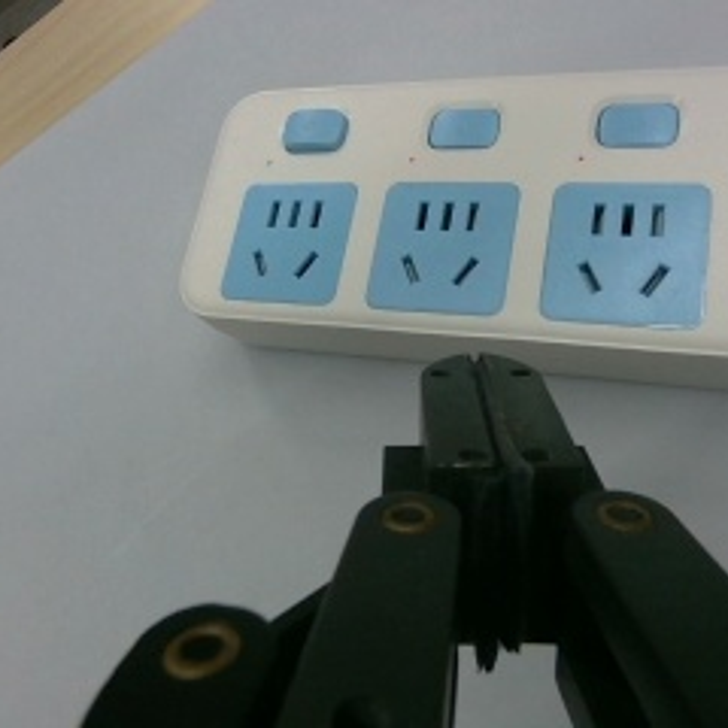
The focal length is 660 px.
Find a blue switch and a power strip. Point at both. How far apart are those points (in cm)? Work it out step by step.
Blue switch: pixel (638, 125), depth ≈ 15.2 cm
Power strip: pixel (617, 225), depth ≈ 14.7 cm
Gap in the image plane ≈ 2.5 cm
Depth gap = 15.2 - 14.7 = 0.5 cm
Total distance = √(gap in the image plane² + depth gap²) = √(2.5² + 0.5²) = 2.5 cm
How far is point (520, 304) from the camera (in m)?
0.148
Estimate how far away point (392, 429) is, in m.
0.181
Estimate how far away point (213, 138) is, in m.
0.232
